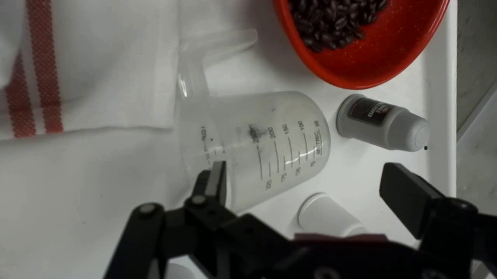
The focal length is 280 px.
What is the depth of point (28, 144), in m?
0.172
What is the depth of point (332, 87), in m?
0.264
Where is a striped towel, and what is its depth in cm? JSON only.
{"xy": [96, 66], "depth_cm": 16.6}
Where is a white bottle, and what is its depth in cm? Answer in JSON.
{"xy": [330, 217], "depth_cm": 27.9}
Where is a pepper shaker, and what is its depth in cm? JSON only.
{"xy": [382, 121], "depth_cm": 24.4}
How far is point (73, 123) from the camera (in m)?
0.169
